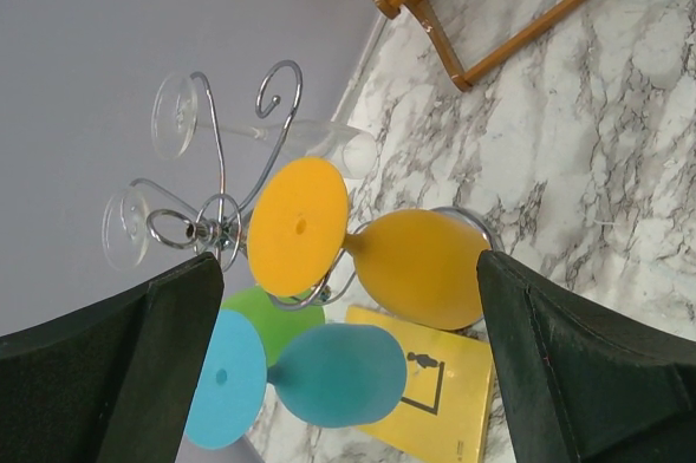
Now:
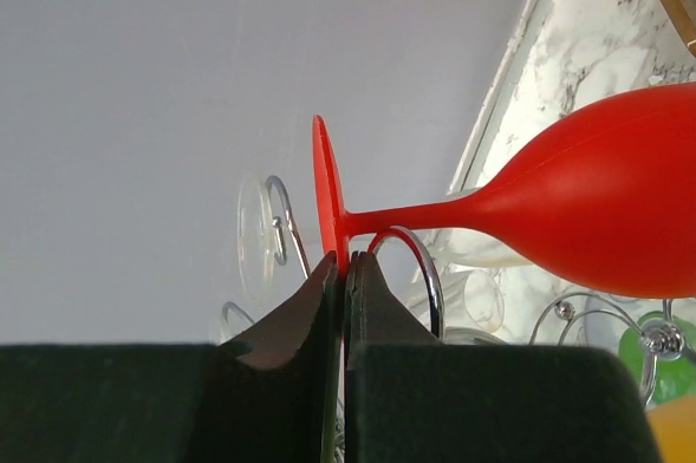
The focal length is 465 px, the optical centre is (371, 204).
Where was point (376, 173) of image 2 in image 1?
[240, 164]
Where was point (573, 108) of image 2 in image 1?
[390, 123]
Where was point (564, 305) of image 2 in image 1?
hidden
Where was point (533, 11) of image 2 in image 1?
[366, 61]
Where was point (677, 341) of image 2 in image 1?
hidden
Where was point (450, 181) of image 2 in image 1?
hidden
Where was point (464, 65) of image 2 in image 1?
[316, 92]
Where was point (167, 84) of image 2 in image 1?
[79, 46]
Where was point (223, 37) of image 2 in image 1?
[134, 22]
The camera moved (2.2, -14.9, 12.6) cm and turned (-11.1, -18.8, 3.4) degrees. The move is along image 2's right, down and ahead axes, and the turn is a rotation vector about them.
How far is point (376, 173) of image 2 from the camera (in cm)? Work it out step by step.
In image 1: (240, 164)
Lens distortion: small
Corrected for the turn = (240, 164) rotated by (11.1, 18.8, -3.4) degrees = (390, 77)
Disparity in y = 77 - 173 = -96 px
Pixels from centre = 77 - 204 = -127 px
Depth = (focal length * move down - pixels from centre * move ahead) / disparity = (465 * (-14.9) - (-127) * 12.6) / (-96) = (-6928.5 - (-1600.2)) / (-96) = -5328.3 / (-96) = 55.5 cm
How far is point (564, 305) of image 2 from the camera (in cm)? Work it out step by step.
In image 1: hidden, so can't triangulate
Estimated depth ~ 46.7 cm
